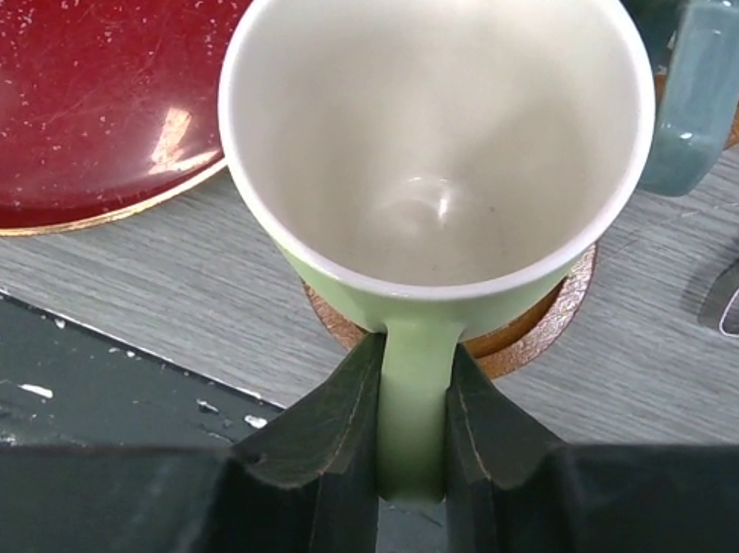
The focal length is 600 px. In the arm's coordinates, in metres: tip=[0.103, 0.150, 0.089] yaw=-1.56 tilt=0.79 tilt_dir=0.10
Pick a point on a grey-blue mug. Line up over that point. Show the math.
Grey-blue mug: at (695, 58)
Going straight down, the gripper lands at: (412, 356)
Offset right in the image ≈ 0.056 m
Offset up in the image ≈ 0.063 m
Image right, in the arm's axes = (cos(yaw), sin(yaw)) = (cos(-1.56), sin(-1.56)) = (0.011, -1.000)
Image up, in the arm's axes = (-sin(yaw), cos(yaw)) = (1.000, 0.011)
Move = offset right * image right + offset up * image up = 0.056 * (0.011, -1.000) + 0.063 * (1.000, 0.011) = (0.064, -0.055) m
Goal = tip + move = (0.103, 0.150) + (0.064, -0.055) = (0.167, 0.095) m
Distance to move = sqrt(0.064^2 + (-0.055)^2) = 0.084 m
Lined up already (within 0.02 m)? 0.084 >= 0.02, so no
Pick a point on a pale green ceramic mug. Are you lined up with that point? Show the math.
Pale green ceramic mug: at (437, 149)
Going straight down, the gripper lands at: (412, 356)
Offset right in the image ≈ 0.004 m
Offset up in the image ≈ 0.055 m
Image right, in the arm's axes = (cos(yaw), sin(yaw)) = (cos(-1.56), sin(-1.56)) = (0.011, -1.000)
Image up, in the arm's axes = (-sin(yaw), cos(yaw)) = (1.000, 0.011)
Move = offset right * image right + offset up * image up = 0.004 * (0.011, -1.000) + 0.055 * (1.000, 0.011) = (0.055, -0.003) m
Goal = tip + move = (0.103, 0.150) + (0.055, -0.003) = (0.158, 0.147) m
Distance to move = sqrt(0.055^2 + (-0.003)^2) = 0.055 m
Lined up (within 0.02 m)? 0.055 >= 0.02, so no
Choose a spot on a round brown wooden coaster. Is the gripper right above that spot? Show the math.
Round brown wooden coaster: at (536, 328)
Going straight down, the gripper lands at: (412, 356)
Offset right in the image ≈ 0.037 m
Offset up in the image ≈ -0.003 m
Image right, in the arm's axes = (cos(yaw), sin(yaw)) = (cos(-1.56), sin(-1.56)) = (0.011, -1.000)
Image up, in the arm's axes = (-sin(yaw), cos(yaw)) = (1.000, 0.011)
Move = offset right * image right + offset up * image up = 0.037 * (0.011, -1.000) + (-0.003) * (1.000, 0.011) = (-0.003, -0.037) m
Goal = tip + move = (0.103, 0.150) + (-0.003, -0.037) = (0.100, 0.113) m
Distance to move = sqrt((-0.003)^2 + (-0.037)^2) = 0.037 m
Lined up (within 0.02 m)? 0.037 >= 0.02, so no
